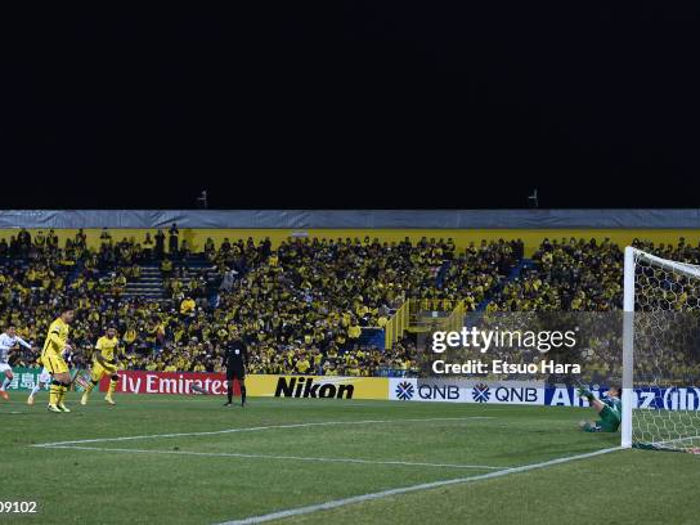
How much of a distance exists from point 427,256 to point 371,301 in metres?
4.61

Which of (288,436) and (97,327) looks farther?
(97,327)

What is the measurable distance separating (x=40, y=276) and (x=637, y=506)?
44.8m

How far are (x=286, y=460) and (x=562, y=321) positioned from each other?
28.2 m

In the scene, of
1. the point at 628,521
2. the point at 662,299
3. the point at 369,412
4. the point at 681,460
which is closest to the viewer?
the point at 628,521

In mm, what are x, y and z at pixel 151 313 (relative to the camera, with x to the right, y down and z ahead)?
(-8441, 2158, 49285)

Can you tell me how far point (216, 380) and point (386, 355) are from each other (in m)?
6.48

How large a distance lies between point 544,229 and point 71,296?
21.7 meters

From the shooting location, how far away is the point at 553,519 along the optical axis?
36.3 ft

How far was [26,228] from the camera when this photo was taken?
59258mm

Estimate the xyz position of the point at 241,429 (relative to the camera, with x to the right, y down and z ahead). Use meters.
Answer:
(-2.05, 3.15, 21.93)

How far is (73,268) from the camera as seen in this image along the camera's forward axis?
5483cm

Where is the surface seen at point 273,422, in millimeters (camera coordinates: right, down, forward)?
(-1588, 3323, 24089)

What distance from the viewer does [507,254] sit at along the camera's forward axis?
165ft

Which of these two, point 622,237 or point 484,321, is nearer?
point 484,321

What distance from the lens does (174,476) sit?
1384 centimetres

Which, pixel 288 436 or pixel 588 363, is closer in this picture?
pixel 288 436

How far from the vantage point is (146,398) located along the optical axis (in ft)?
125

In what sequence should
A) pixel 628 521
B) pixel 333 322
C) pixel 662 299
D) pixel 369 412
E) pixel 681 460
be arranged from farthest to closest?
1. pixel 333 322
2. pixel 662 299
3. pixel 369 412
4. pixel 681 460
5. pixel 628 521

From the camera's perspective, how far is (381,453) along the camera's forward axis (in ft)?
57.1

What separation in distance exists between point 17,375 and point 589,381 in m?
22.1

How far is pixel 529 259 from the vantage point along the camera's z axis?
52.1 metres

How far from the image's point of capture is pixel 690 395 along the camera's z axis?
37.6 metres
